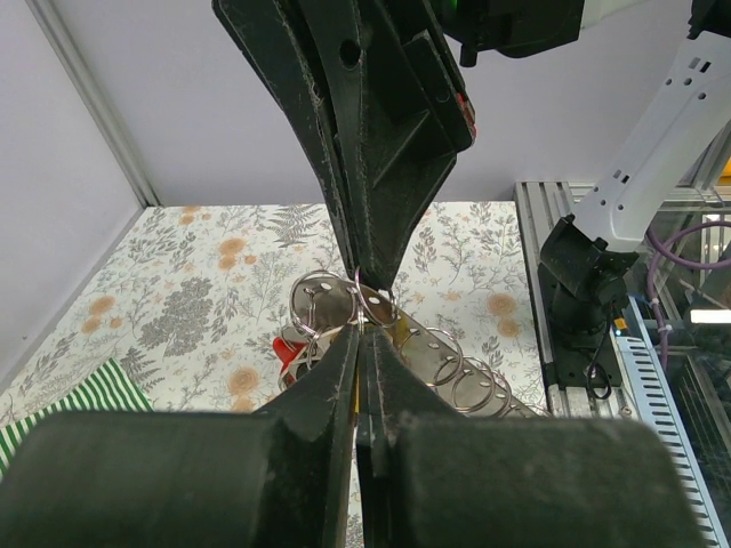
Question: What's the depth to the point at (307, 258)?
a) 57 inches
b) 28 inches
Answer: b) 28 inches

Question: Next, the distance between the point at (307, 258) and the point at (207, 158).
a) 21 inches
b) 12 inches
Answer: b) 12 inches

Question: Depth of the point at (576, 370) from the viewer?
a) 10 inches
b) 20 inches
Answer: b) 20 inches

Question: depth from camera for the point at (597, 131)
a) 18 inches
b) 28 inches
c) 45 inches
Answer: b) 28 inches

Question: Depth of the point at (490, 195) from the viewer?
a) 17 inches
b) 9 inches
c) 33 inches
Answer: c) 33 inches

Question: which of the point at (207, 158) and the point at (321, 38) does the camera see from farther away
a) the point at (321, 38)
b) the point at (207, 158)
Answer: b) the point at (207, 158)

